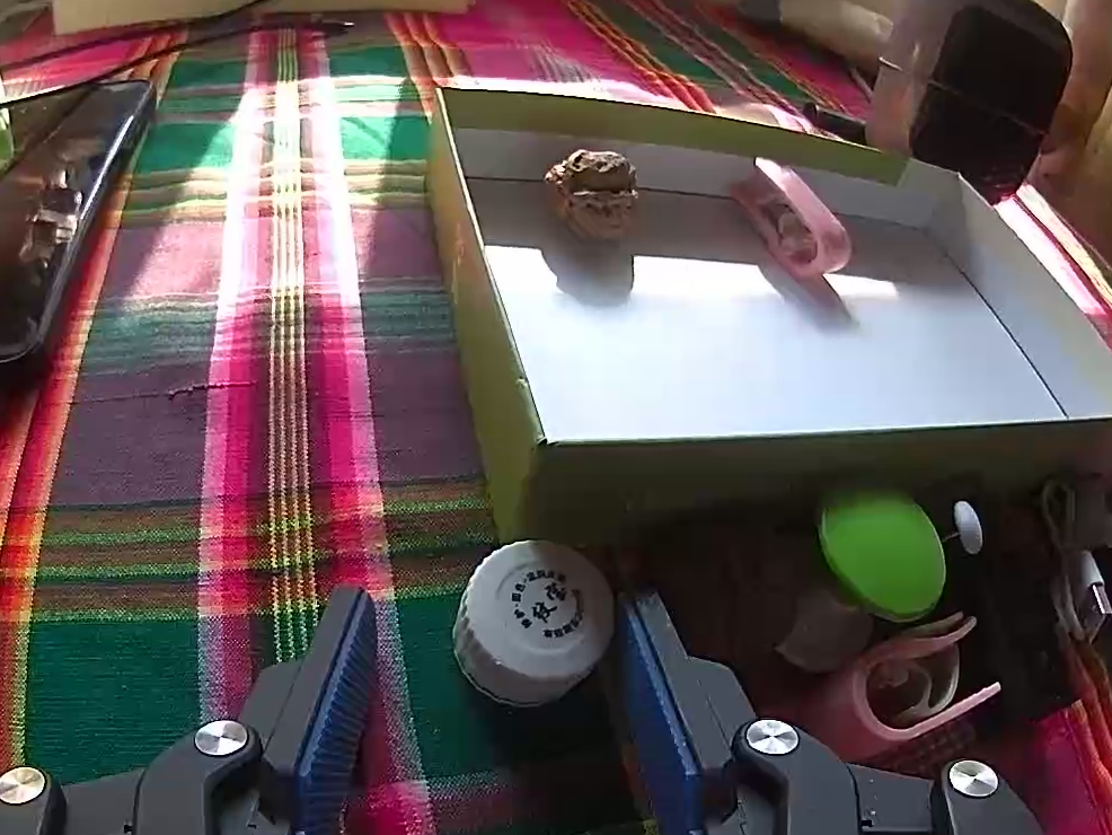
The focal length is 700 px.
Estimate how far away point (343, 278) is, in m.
0.189
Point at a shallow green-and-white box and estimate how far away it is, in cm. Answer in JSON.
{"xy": [518, 384], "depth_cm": 12.2}
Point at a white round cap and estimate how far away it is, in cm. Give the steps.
Pixel: (535, 621)
Endpoints: (508, 705), (561, 544)
Size in the image = sqrt((561 - 508)^2 + (705 - 544)^2) = 169 px
Actual size ≈ 3.0 cm
Distance from the camera = focal length * actual size / size in the image = 700 * 3.0 / 169 = 12.4 cm
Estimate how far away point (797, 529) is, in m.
0.130
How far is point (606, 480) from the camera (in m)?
0.124
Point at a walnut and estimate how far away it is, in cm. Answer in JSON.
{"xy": [591, 194], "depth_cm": 19.8}
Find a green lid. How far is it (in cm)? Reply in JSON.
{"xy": [881, 555], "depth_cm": 11.8}
